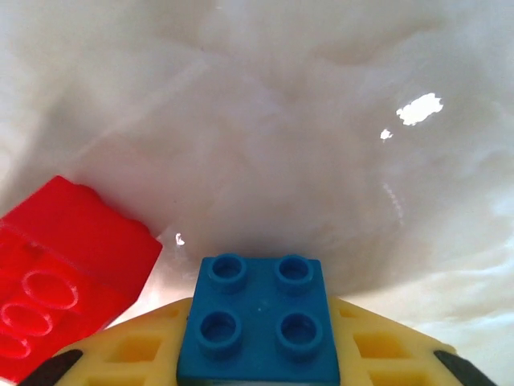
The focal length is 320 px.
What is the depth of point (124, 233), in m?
0.077
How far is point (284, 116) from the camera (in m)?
0.069
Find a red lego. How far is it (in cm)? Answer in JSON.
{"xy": [77, 261], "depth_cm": 6.6}
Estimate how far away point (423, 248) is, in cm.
8.5
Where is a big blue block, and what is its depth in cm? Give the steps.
Location: (259, 327)
Edge pixels: (188, 320), (329, 320)
Size in the image = 329 − 188 = 141 px
Real size ≈ 3.1 cm
Depth = focal length × real size / size in the image = 320 × 3.1 / 141 = 7.0 cm
